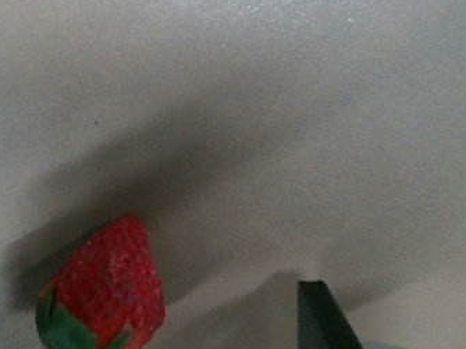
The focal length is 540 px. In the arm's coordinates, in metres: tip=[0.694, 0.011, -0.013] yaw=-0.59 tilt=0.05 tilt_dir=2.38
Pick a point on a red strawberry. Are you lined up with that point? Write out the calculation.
Red strawberry: at (99, 309)
Where the gripper would land: (140, 292)
Gap right in the image ≈ -0.006 m
Gap up in the image ≈ 0.011 m, ignoring height (the point only appears below the landing spot because of the viewpoint)
Image right, in the arm's axes = (cos(yaw), sin(yaw)) = (cos(-0.59), sin(-0.59)) = (0.831, -0.556)
Image up, in the arm's axes = (-sin(yaw), cos(yaw)) = (0.556, 0.831)
Move = gap right * image right + gap up * image up = -0.006 * (0.831, -0.556) + 0.011 * (0.556, 0.831) = (0.001, 0.012) m
New position = tip + move = (0.694, 0.011) + (0.001, 0.012) = (0.695, 0.023) m
Distance to move = sqrt(0.001^2 + 0.012^2) = 0.012 m
Lined up (within 0.02 m)? 0.012 < 0.02, so yes
